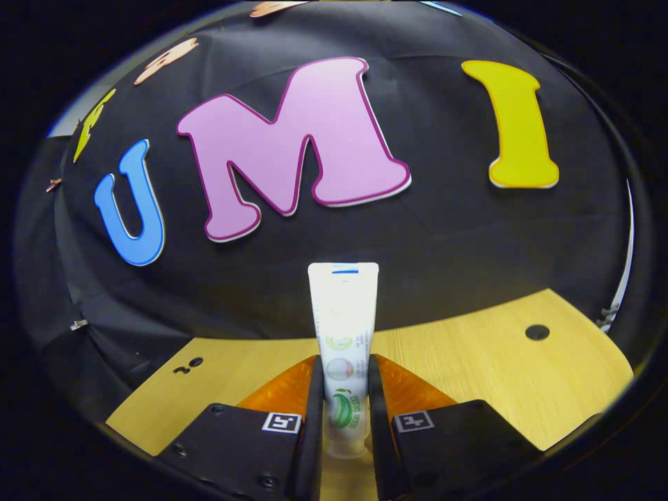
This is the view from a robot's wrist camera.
camera-nearest of the point at (242, 257) and the point at (502, 202): point at (502, 202)
the point at (502, 202) → the point at (470, 138) length (m): 0.133
estimated 3D distance, the point at (341, 362) to the point at (439, 189) (m): 0.307
the point at (341, 362) distance from lens (m): 0.112
closest to lens, the point at (248, 250) or the point at (439, 189): point at (439, 189)
